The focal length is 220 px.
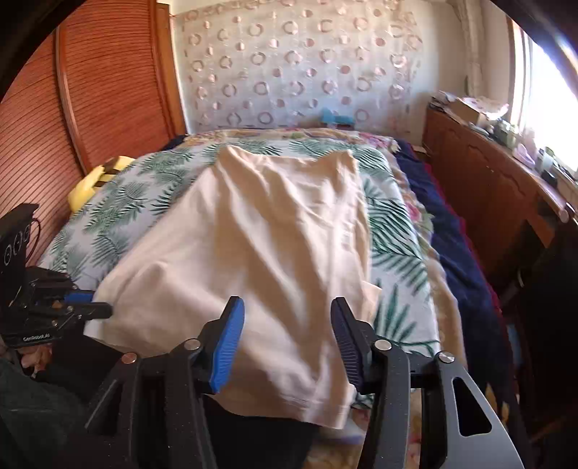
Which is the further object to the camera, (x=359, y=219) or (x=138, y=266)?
(x=359, y=219)

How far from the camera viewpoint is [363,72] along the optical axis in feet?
4.759

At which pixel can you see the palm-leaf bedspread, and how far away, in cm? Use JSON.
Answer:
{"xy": [393, 231], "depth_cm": 26.6}

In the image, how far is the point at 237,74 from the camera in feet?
5.300

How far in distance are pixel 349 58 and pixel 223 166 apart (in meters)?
1.955

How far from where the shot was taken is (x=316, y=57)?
56.43 inches

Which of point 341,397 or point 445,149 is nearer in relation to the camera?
point 341,397

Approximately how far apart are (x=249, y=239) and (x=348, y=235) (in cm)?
9.8

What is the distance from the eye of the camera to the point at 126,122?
0.811 meters

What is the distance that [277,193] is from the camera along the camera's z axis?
0.847 ft

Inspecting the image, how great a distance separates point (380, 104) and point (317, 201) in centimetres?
202.7

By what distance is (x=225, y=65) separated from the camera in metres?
1.551

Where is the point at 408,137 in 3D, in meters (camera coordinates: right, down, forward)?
(1.192, -1.077, 1.772)

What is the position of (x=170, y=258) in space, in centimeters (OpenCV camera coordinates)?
(-11.4, 1.2, 19.8)

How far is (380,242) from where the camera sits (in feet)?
0.825

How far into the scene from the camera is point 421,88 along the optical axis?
1400mm

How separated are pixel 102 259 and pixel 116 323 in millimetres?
170

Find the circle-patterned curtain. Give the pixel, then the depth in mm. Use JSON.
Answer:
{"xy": [307, 61], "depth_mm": 1473}

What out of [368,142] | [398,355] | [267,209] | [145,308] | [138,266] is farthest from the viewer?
[368,142]
